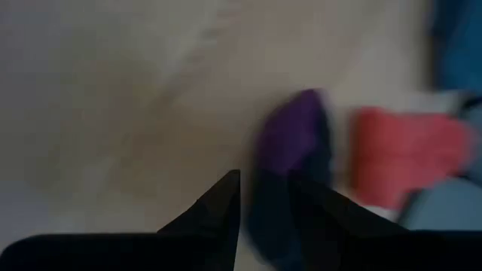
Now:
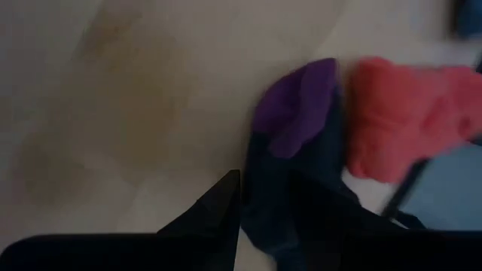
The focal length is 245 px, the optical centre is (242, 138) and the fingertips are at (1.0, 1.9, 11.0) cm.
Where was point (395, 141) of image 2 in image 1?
[391, 174]
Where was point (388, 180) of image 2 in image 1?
[385, 206]
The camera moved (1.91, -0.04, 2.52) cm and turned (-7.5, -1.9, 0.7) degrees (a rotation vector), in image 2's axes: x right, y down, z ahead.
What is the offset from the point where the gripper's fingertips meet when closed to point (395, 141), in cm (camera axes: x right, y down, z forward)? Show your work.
Same point in image 1: (391, 174)
Lens distortion: small
With the camera's turn undone = (391, 174) rotated by (7.5, 1.9, -0.7) degrees = (401, 140)
Parallax in x = 401 - 395 = 6 px, too small to triangulate
Depth: about 13.2 cm
Right of the camera = (x - centre x) * depth / focal length = (395 - 242) * 13.2 / 245 = 8.2 cm
Down from the camera = (y - centre y) * depth / focal length = (141 - 138) * 13.2 / 245 = 0.2 cm
From the fingertips = (right, down, depth) - fingertips = (8.2, 0.2, 13.2) - (1.0, 1.9, 11.0) = (7.2, -1.7, 2.2) cm
Between the fingers? no
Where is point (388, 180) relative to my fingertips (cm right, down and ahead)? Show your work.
Same point in image 1: (385, 206)
Lens distortion: small
With the camera's turn undone = (385, 206) rotated by (7.5, 1.9, -0.7) degrees = (393, 172)
Parallax in y = 172 - 180 = -8 px, too small to triangulate
Depth: about 13.7 cm
Right of the camera = (x - centre x) * depth / focal length = (388 - 242) * 13.7 / 245 = 8.2 cm
Down from the camera = (y - centre y) * depth / focal length = (180 - 138) * 13.7 / 245 = 2.3 cm
From the fingertips = (right, down, depth) - fingertips = (8.2, 2.3, 13.7) - (1.0, 1.9, 11.0) = (7.2, 0.4, 2.7) cm
Between the fingers? no
